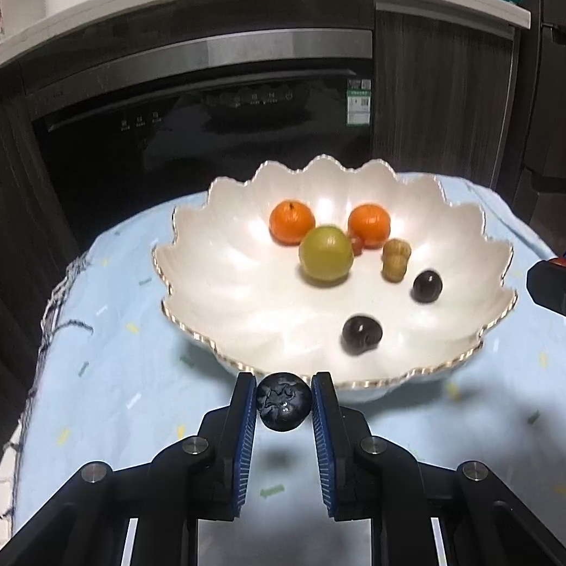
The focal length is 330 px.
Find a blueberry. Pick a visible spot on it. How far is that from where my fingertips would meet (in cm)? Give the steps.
Where the fingertips would meet: at (281, 385), depth ≈ 13.1 cm
Blueberry: at (283, 401), depth ≈ 11.4 cm
Forward = object depth − fingertip depth = 11.4 − 13.1 = -1.7 cm
Right of the fingertips ≈ 0.1 cm
Down from the fingertips ≈ 0.2 cm
Straight-line distance = √(forward² + right² + down²) = √((-1.7)² + 0.1² + 0.2²) = 1.7 cm
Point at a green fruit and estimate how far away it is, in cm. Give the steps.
Position in the image: (326, 255)
Edge pixels: (298, 255), (353, 255)
Apparent size = 353 − 298 = 55 px
Physical size ≈ 4.6 cm
Distance = focal length × physical size ÷ apparent size = 330 × 4.6 ÷ 55 = 27.6 cm
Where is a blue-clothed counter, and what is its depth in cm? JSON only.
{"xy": [156, 374], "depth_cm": 23.9}
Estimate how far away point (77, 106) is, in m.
0.399
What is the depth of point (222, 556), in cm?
14.5
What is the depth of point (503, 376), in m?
0.212
